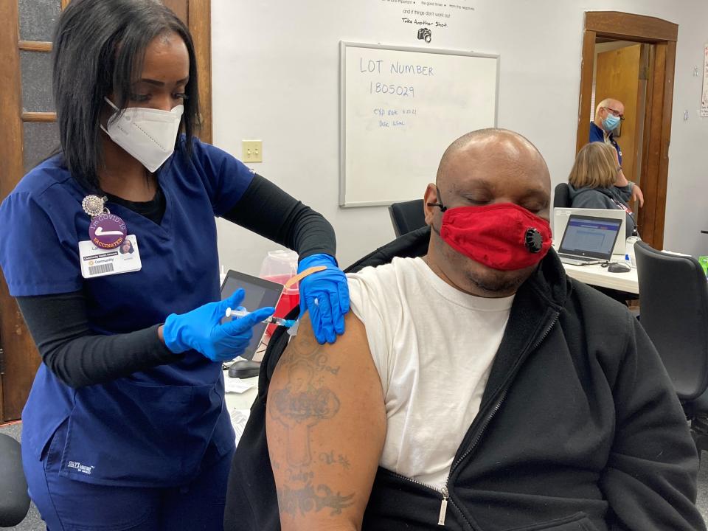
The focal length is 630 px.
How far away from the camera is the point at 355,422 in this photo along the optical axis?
98cm

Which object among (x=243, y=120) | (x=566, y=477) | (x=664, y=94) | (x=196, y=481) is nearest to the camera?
(x=566, y=477)

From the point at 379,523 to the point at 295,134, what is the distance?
279 centimetres

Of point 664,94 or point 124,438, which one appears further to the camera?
point 664,94

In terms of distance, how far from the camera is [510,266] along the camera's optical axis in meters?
1.05

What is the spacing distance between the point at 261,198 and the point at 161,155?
11.1 inches

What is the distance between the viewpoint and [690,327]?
218 cm

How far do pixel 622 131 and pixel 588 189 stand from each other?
2.14 meters

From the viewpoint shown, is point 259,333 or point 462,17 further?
point 462,17

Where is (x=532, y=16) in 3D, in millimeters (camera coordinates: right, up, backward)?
(1220, 1705, -4285)

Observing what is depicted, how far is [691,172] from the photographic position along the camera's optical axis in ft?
17.8

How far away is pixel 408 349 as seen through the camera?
1.07 meters

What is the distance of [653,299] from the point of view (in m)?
2.27

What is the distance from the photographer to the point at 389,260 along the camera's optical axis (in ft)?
4.10

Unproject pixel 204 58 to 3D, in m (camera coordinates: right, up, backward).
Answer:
(-0.76, 1.05, -3.18)

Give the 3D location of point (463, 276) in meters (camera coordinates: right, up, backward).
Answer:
(0.20, -0.02, -1.12)

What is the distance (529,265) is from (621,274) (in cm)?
219

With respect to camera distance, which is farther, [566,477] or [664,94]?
[664,94]

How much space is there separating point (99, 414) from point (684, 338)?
1962mm

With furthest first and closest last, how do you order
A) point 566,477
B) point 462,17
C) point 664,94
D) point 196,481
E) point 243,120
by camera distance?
1. point 664,94
2. point 462,17
3. point 243,120
4. point 196,481
5. point 566,477

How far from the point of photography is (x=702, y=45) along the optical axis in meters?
5.29

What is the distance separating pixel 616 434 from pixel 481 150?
1.82ft

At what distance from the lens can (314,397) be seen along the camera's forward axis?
100 cm
